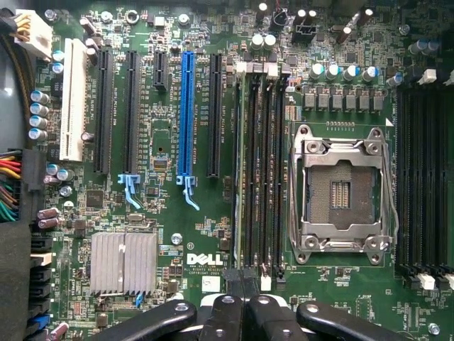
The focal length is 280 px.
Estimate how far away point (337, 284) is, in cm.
20.9
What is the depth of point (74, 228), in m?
0.205
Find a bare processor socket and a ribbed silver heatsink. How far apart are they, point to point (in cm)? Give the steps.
Bare processor socket: at (340, 195), depth ~ 20.9 cm
Ribbed silver heatsink: at (122, 262), depth ~ 19.8 cm
Gap across the image ~ 16.7 cm
Depth gap = 20.9 - 19.8 = 1.1 cm
Distance = sqrt(gap across the image**2 + depth gap**2) = sqrt(16.7**2 + 1.1**2) = 16.7 cm
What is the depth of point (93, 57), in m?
0.201
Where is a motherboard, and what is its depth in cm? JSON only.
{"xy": [213, 42], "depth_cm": 21.3}
